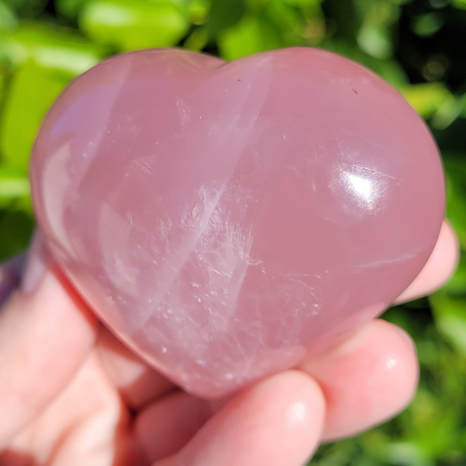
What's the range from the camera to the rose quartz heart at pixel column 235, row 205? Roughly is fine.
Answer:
In this image, the depth of the rose quartz heart at pixel column 235, row 205 is roughly 12 centimetres.
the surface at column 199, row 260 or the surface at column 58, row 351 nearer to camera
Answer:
For the surface at column 199, row 260 versus the surface at column 58, row 351, closer to the camera is the surface at column 199, row 260.
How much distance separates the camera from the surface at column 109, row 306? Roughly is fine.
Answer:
The distance from the camera to the surface at column 109, row 306 is 14 centimetres.
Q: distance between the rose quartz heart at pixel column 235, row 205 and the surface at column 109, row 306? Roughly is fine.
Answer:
The vector from the rose quartz heart at pixel column 235, row 205 to the surface at column 109, row 306 has a length of 3 centimetres.
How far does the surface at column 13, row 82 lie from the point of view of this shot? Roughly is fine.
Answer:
The estimated depth of the surface at column 13, row 82 from the camera is 17 centimetres.
